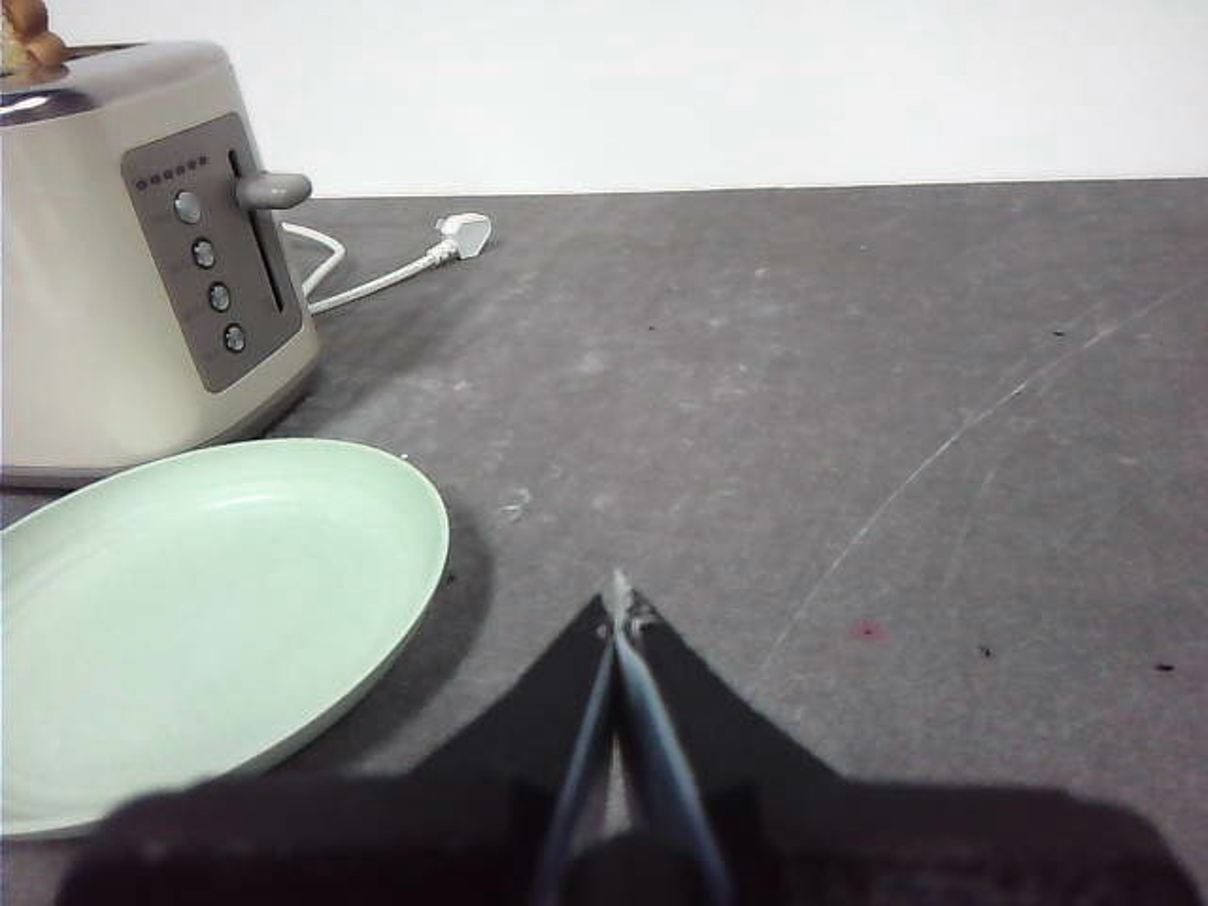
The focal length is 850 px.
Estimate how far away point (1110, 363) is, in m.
0.426
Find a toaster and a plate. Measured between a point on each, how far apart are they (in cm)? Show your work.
Toaster: pixel (161, 338), depth ≈ 36.9 cm
Plate: pixel (208, 603), depth ≈ 32.9 cm
Offset across the image ≈ 11.4 cm
Depth offset = 36.9 − 32.9 = 4.0 cm
Distance = √(offset across the image² + depth offset²) = √(11.4² + 4.0²) = 12.1 cm
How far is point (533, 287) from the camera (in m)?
0.594
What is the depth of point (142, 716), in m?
0.285
